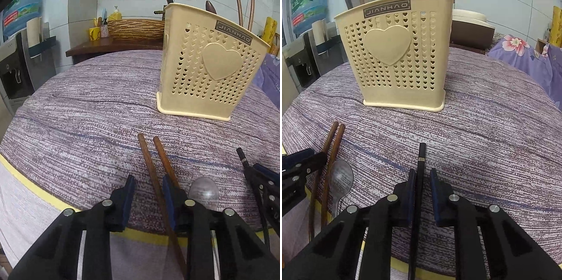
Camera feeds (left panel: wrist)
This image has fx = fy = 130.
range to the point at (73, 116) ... 0.18 m
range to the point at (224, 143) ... 0.16 m
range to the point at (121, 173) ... 0.13 m
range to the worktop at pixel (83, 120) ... 0.18 m
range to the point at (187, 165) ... 0.14 m
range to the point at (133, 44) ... 0.53 m
